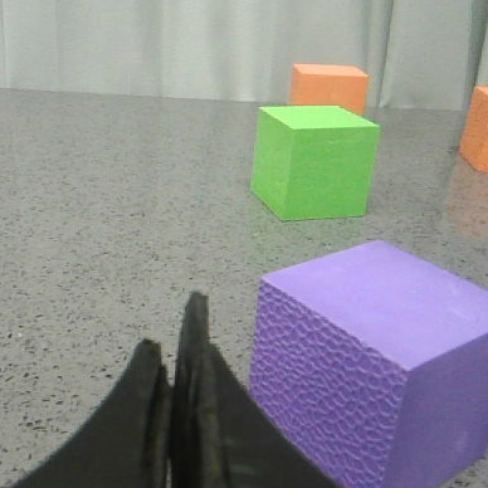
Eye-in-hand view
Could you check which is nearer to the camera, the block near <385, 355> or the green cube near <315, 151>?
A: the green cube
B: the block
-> B
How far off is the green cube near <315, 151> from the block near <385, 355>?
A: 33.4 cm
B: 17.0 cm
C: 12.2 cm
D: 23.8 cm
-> D
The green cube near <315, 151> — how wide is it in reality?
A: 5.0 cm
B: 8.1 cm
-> B
